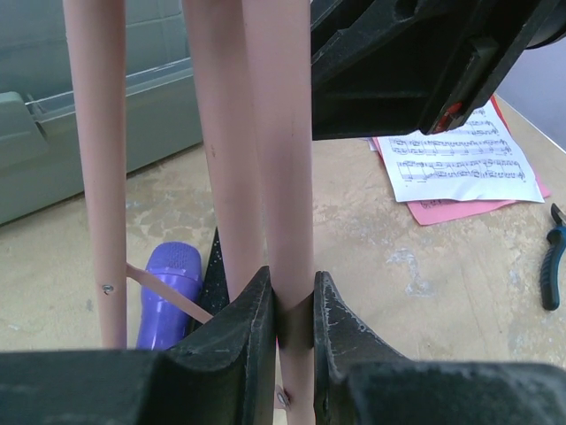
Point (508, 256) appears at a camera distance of 406 mm.
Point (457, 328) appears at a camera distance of 350 mm.
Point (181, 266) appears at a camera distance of 314 mm.
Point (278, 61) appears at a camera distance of 82 mm.
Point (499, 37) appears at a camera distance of 137 mm.
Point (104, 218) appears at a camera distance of 131 mm.
